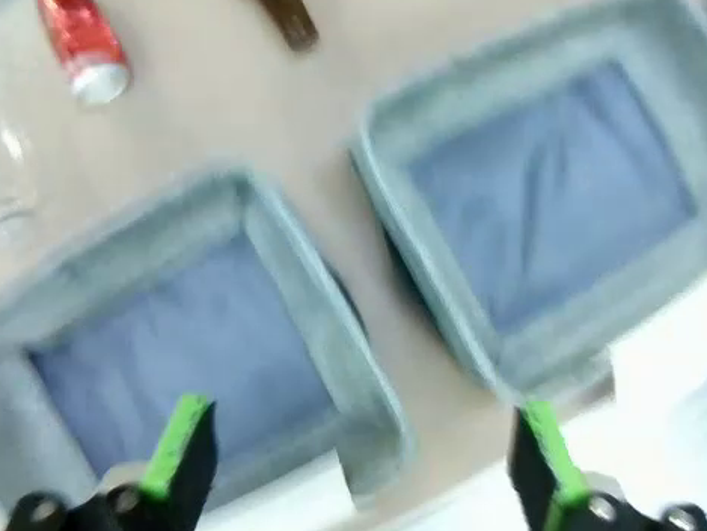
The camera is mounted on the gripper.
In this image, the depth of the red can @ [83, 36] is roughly 38 cm.
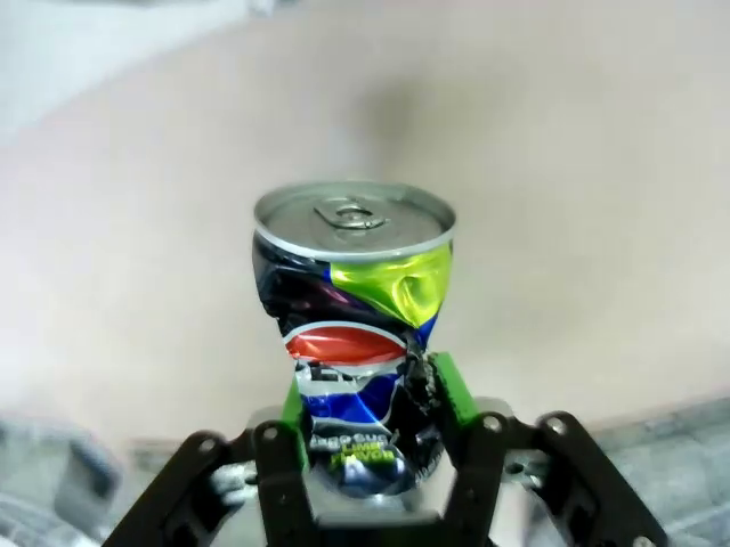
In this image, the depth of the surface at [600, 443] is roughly 28 cm.
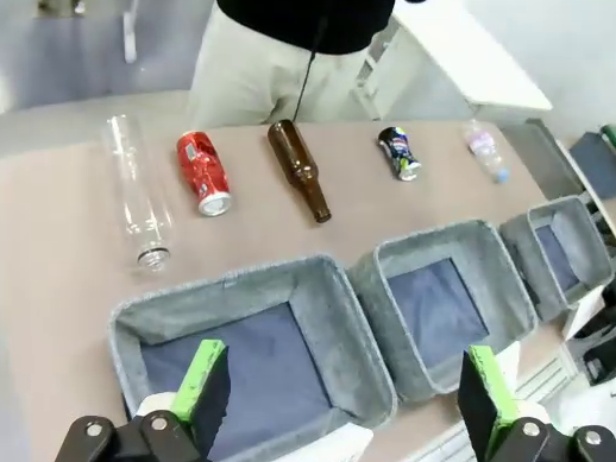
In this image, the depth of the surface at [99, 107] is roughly 177 cm.
